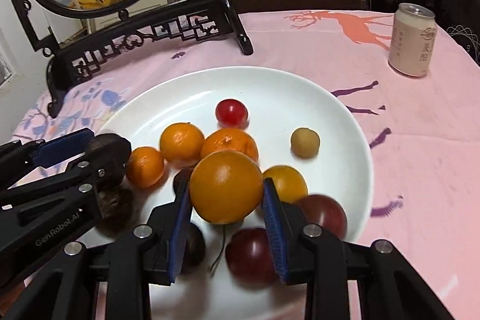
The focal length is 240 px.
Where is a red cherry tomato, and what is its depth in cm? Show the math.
Location: (231, 112)
Opposite edges: (215, 112), (248, 115)
Span in pixels = √((248 − 215)² + (115 − 112)²) = 33 px
Physical span ≈ 3.2 cm
Distance = focal length × physical span ÷ span in pixels = 240 × 3.2 ÷ 33 = 23.3 cm
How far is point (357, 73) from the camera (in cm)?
27.7
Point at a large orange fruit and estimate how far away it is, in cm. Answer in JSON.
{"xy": [226, 186], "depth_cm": 10.5}
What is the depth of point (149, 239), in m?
0.07
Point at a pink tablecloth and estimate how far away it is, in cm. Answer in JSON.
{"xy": [429, 162], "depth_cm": 16.4}
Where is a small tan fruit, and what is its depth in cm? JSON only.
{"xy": [305, 143], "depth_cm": 18.9}
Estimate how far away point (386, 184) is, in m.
0.17
